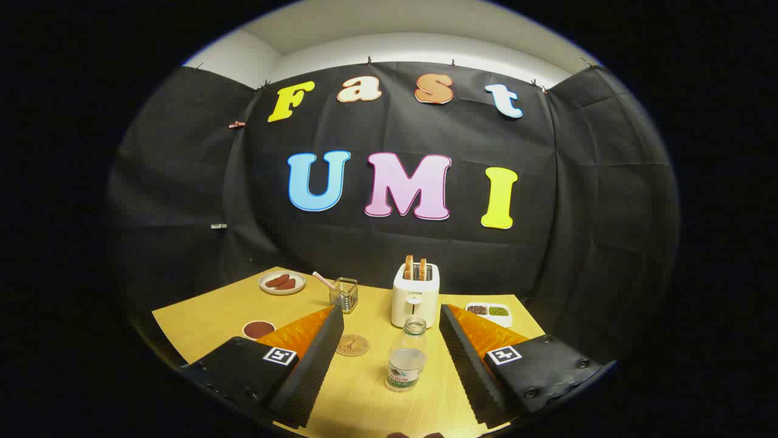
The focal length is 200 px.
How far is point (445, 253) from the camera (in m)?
0.792
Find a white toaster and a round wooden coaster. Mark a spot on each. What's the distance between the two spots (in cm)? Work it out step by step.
White toaster: at (414, 292), depth ≈ 46.5 cm
Round wooden coaster: at (352, 345), depth ≈ 38.8 cm
Gap in the image plane ≈ 20.4 cm
Depth gap = 46.5 - 38.8 = 7.7 cm
Distance = √(gap in the image plane² + depth gap²) = √(20.4² + 7.7²) = 21.8 cm
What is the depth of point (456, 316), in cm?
12.0
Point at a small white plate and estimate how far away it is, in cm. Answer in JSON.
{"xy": [271, 275], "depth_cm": 71.6}
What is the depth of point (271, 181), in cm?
88.1
